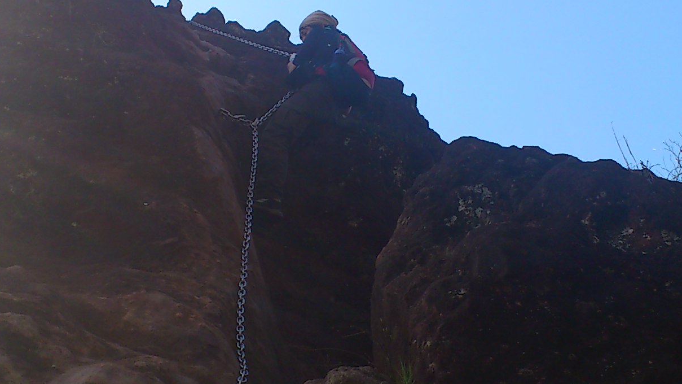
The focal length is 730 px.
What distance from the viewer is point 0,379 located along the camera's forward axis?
144 inches

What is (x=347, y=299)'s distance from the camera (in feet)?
23.0

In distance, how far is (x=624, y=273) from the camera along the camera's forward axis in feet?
14.8

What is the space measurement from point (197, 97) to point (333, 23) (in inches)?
83.1

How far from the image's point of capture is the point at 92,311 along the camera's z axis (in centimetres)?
461

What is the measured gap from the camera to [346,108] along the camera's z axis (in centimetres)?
784

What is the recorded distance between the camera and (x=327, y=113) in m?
7.68

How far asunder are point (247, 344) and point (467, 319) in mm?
1757

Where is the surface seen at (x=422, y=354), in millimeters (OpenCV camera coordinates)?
(476, 942, 4312)

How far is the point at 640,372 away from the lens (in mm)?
3853

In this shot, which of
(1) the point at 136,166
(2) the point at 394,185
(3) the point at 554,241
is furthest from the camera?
(2) the point at 394,185

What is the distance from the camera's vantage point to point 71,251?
5.22m

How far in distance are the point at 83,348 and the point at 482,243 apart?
2489 mm

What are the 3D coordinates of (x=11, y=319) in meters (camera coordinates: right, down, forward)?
(-1.80, 0.69, 4.02)

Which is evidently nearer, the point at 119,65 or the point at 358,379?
the point at 358,379

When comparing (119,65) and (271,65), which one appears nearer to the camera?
(119,65)

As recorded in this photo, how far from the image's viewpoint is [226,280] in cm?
548

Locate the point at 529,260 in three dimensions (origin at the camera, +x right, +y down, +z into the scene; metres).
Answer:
(1.15, 0.41, 4.52)

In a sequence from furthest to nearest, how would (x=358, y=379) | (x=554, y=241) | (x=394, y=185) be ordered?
(x=394, y=185) > (x=554, y=241) > (x=358, y=379)

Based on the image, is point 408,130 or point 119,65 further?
point 408,130

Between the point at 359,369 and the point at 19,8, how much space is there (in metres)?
4.65

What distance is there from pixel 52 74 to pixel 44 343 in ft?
9.46

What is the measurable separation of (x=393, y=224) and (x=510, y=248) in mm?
3191
